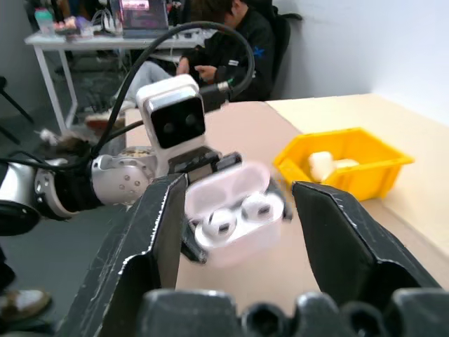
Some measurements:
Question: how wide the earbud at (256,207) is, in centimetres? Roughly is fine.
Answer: 2 cm.

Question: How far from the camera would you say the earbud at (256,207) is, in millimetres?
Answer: 174 mm.

